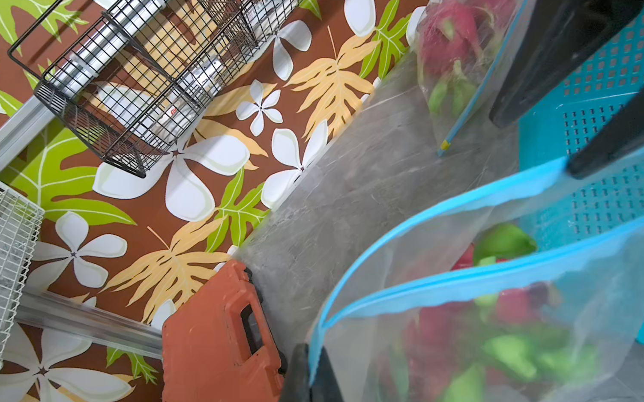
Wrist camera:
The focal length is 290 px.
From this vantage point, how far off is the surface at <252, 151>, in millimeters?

588 millimeters.

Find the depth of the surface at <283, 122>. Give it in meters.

0.604 meters.

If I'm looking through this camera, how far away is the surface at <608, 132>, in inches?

4.2 inches.

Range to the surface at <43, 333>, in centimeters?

44.6 centimeters.

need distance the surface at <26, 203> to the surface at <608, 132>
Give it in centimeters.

56.0 centimeters.

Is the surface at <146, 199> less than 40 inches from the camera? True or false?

True.

